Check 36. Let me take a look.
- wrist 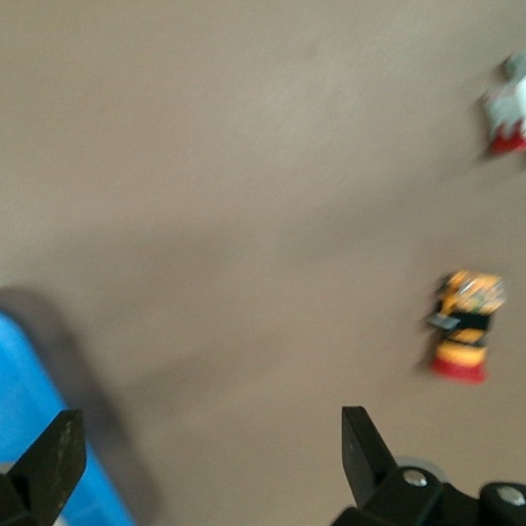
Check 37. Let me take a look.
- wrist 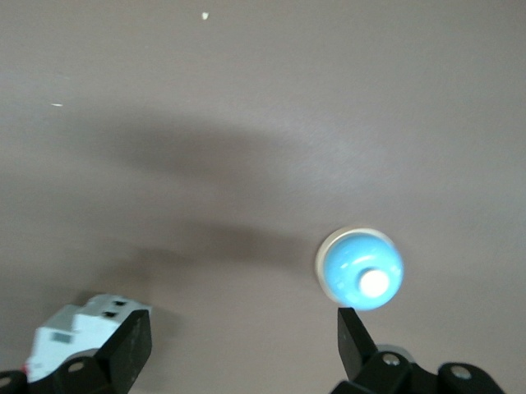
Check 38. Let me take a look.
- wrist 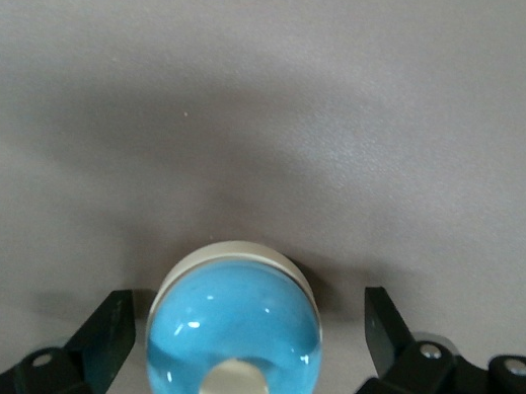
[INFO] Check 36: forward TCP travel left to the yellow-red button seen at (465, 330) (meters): 0.15
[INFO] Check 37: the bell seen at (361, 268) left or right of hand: right
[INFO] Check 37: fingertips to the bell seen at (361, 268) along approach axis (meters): 0.06
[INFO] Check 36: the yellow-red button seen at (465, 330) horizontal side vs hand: right
